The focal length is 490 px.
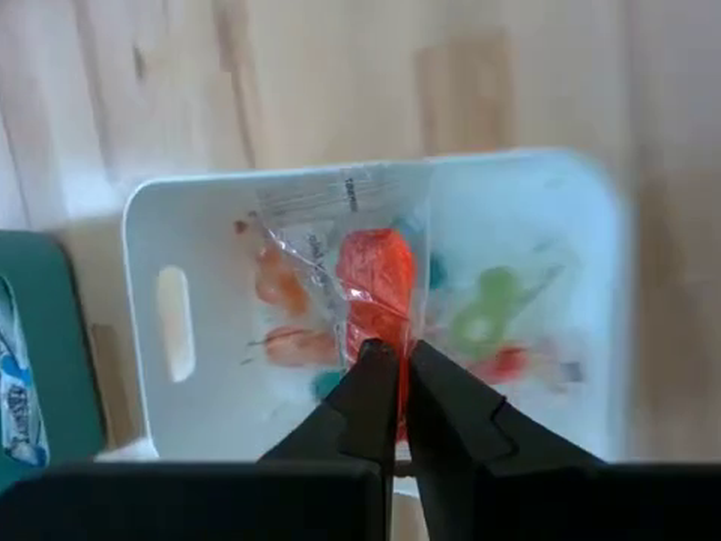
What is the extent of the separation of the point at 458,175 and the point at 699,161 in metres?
0.095

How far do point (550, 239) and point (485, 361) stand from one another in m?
0.063

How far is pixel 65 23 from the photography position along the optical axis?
318mm

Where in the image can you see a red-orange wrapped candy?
(374, 278)

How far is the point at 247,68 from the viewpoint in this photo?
26.9 cm

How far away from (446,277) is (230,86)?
6.39 inches

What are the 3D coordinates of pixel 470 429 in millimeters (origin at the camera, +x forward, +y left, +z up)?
(66, -15, -22)

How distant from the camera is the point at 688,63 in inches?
7.49

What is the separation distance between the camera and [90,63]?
0.315 meters

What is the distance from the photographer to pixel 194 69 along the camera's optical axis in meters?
0.282

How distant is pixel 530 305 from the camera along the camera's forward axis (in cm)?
22.3

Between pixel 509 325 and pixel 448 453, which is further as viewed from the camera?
pixel 509 325

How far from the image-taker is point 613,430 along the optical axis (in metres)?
0.222

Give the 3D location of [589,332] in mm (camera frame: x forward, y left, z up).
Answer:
(218, -103, -28)

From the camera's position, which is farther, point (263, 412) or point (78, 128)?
point (78, 128)

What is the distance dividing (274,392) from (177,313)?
6.9 centimetres

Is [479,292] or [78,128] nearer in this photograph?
[479,292]

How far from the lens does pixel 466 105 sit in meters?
0.226
